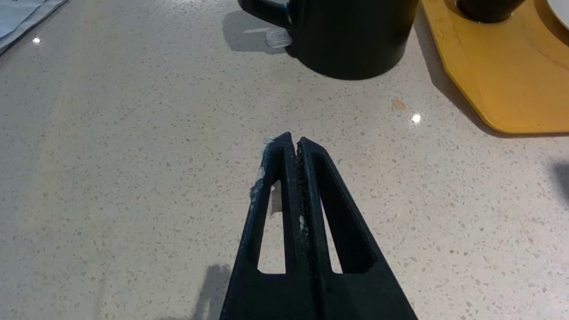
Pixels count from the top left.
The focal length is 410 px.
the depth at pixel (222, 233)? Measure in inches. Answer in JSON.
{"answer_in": 13.1}
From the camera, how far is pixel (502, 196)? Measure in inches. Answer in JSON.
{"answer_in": 14.5}
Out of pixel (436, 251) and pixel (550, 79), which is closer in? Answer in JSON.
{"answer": "pixel (436, 251)"}
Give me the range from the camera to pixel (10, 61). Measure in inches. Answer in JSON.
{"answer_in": 16.7}
